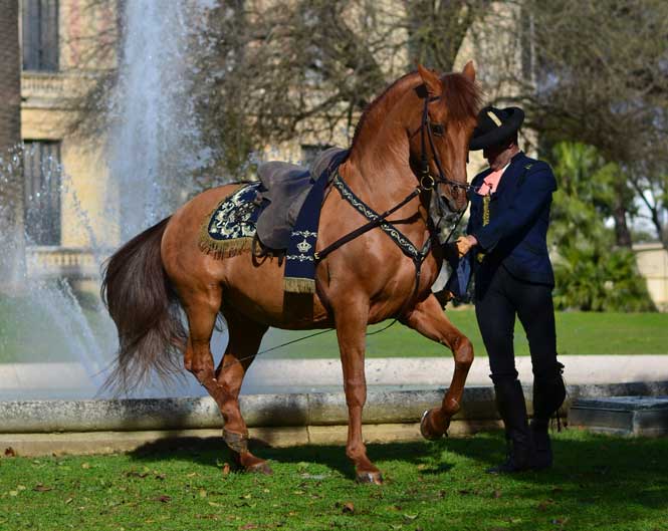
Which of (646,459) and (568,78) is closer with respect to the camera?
(646,459)

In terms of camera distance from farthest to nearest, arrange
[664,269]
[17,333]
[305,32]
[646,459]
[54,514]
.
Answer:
1. [664,269]
2. [305,32]
3. [17,333]
4. [646,459]
5. [54,514]

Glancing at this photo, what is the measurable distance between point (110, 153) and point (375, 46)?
12.8 metres

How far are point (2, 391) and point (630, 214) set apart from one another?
178 feet

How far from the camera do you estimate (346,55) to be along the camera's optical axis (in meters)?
39.9

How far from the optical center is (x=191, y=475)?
1221 cm

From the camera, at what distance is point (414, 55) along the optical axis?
40173 millimetres

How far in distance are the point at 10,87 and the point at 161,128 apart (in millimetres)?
4946

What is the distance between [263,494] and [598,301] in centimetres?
3083

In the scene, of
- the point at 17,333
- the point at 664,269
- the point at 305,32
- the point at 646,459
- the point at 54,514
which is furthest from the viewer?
the point at 664,269

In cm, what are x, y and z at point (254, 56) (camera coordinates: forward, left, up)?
(3926, 152, 400)

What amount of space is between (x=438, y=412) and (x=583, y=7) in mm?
29239

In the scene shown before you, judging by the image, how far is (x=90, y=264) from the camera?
175 ft

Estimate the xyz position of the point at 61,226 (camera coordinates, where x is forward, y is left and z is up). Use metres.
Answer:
(58.39, 7.75, 1.12)

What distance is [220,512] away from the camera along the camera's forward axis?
1025cm

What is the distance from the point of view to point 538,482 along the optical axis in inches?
442

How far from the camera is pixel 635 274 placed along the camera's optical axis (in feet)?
140

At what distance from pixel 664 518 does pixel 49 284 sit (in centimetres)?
2702

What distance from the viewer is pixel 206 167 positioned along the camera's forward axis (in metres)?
40.7

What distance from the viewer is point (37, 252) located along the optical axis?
5078 centimetres

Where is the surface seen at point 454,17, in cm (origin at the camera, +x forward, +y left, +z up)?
(3962, -233, 479)

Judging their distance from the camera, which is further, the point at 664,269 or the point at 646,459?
the point at 664,269

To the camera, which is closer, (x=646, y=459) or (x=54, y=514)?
(x=54, y=514)
